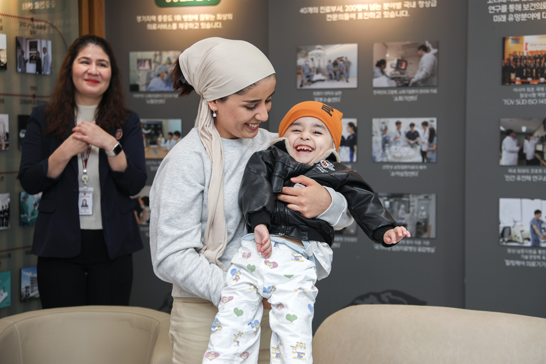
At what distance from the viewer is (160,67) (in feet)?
13.2

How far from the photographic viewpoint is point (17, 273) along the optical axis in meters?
3.40

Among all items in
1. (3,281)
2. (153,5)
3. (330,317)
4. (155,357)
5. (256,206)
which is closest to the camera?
(256,206)

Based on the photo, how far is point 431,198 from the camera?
3.54 metres

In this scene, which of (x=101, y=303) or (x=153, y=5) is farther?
(x=153, y=5)

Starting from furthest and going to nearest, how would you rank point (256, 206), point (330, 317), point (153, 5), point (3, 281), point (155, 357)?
point (153, 5), point (3, 281), point (330, 317), point (155, 357), point (256, 206)

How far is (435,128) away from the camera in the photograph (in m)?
3.50

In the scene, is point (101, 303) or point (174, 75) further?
point (101, 303)

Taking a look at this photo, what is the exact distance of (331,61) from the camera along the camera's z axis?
3.63m

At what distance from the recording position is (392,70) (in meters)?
3.54

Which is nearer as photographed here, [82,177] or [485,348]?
[485,348]

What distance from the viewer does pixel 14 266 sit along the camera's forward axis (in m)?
3.38

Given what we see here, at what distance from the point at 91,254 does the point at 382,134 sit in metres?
2.28

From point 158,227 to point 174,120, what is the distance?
2640 millimetres

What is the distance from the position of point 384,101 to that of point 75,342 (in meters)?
2.68

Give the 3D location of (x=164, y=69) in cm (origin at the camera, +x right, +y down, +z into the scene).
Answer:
(-96, -99, 402)

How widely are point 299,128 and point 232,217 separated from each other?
0.50 meters

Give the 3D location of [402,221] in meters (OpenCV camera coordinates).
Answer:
(1.02, 0.31, 3.58)

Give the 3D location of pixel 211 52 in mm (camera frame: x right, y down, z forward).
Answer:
(-214, -451, 1585)

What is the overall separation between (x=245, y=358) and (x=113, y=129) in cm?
158

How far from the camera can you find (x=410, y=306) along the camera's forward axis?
2223mm

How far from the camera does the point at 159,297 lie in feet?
13.5

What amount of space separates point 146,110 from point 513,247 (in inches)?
126
